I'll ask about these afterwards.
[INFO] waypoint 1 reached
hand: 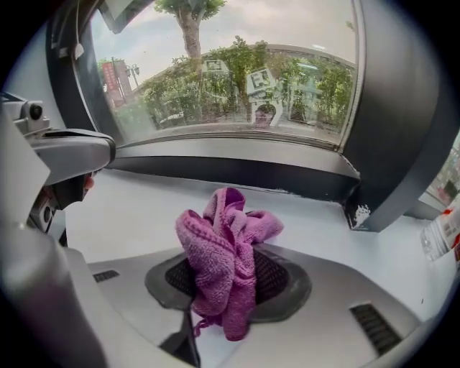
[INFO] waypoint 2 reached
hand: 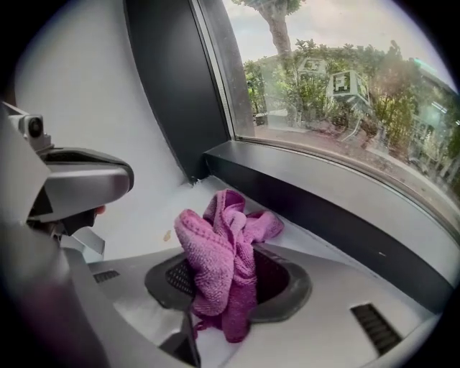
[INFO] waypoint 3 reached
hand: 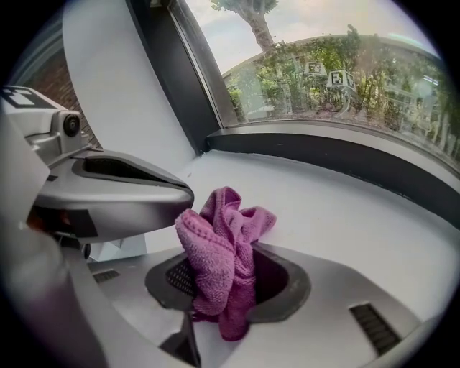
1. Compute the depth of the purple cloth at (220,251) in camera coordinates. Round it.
6cm
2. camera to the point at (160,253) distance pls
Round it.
6cm
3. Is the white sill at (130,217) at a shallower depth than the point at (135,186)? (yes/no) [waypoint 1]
yes
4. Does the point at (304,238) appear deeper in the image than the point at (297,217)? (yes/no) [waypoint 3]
no
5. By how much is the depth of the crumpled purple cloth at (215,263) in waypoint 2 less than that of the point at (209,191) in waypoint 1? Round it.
11cm
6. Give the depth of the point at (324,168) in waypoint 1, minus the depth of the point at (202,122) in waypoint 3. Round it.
-22cm
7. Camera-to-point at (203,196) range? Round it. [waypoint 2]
19cm
